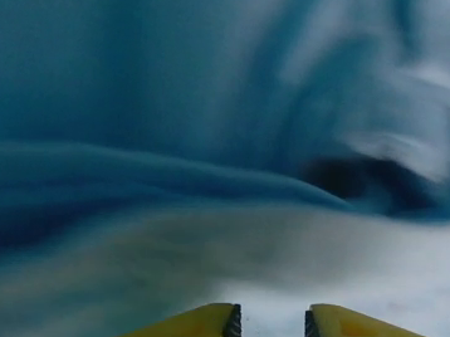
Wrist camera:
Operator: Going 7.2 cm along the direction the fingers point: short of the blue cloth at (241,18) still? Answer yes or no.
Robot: no
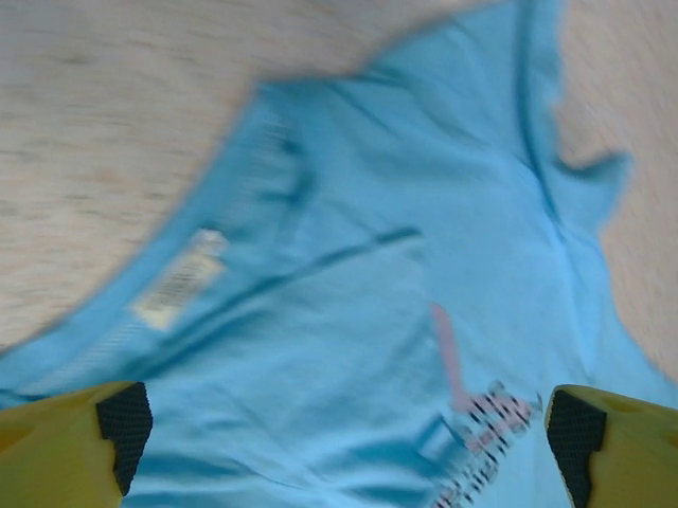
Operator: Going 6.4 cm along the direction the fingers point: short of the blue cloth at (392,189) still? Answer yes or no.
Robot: yes
